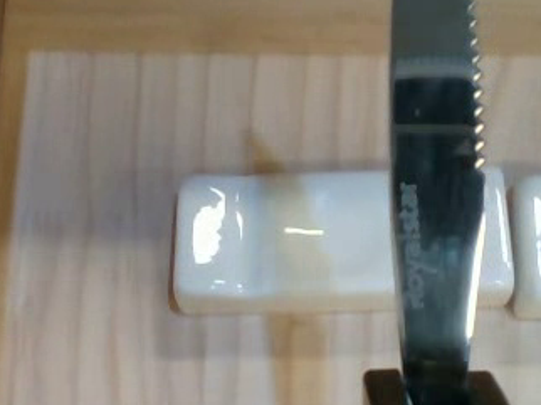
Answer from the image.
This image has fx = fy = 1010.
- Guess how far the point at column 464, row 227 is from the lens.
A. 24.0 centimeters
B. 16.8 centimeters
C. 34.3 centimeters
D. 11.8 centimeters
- B
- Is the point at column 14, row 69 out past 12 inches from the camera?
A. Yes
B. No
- A
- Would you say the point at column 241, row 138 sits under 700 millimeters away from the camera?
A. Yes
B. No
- A
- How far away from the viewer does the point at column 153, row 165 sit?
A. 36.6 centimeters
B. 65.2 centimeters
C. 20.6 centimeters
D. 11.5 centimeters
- A
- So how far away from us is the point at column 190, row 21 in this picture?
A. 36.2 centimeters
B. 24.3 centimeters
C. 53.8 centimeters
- A
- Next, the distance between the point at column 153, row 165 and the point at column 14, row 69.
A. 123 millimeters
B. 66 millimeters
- B
